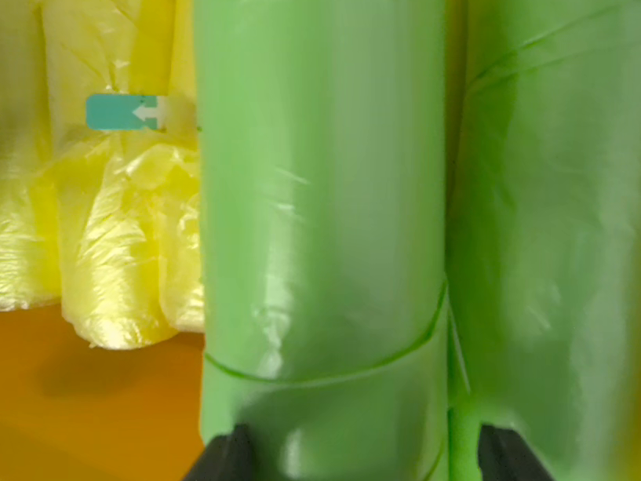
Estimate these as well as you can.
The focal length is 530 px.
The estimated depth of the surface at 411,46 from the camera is 3.4 in.
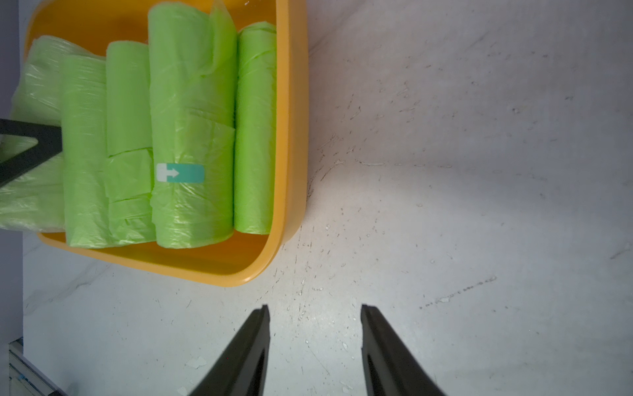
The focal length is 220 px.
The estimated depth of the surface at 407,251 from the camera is 6.8 in.
